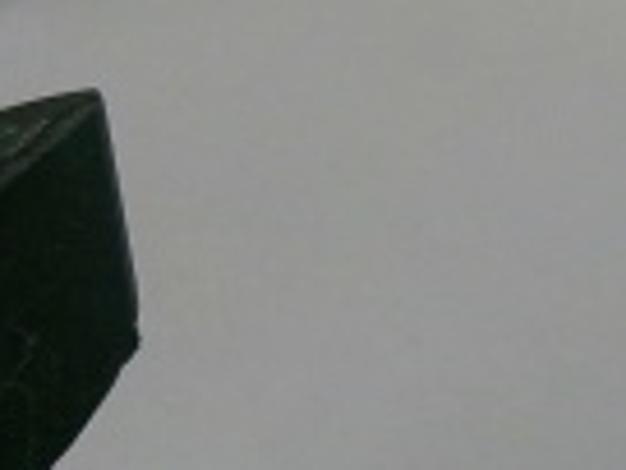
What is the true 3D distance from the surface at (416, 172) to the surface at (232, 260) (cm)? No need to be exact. Approximately 5 centimetres
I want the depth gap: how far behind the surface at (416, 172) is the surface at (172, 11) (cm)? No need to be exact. Approximately 15 centimetres
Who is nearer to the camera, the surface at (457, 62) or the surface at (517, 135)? The surface at (517, 135)
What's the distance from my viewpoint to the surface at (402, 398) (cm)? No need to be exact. Approximately 21 centimetres
